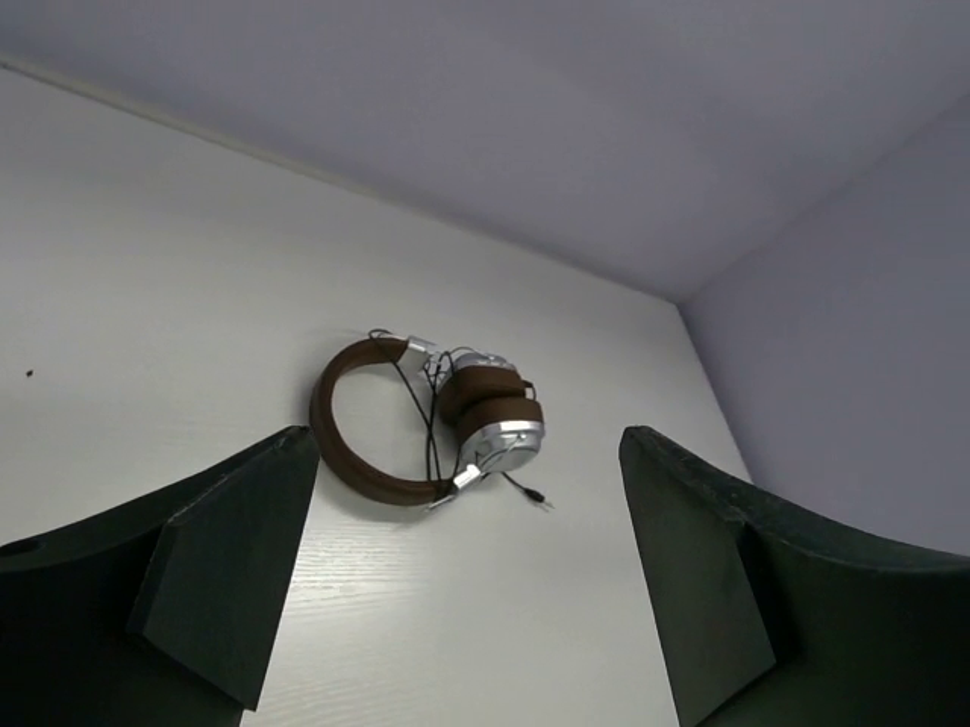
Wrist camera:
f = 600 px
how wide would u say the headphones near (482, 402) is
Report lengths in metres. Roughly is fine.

Approximately 0.19 metres

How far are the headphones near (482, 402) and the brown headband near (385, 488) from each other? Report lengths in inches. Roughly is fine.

Approximately 4 inches

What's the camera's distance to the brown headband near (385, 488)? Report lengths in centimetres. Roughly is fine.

Approximately 45 centimetres

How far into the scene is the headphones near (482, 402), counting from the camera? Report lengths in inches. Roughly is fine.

Approximately 20 inches

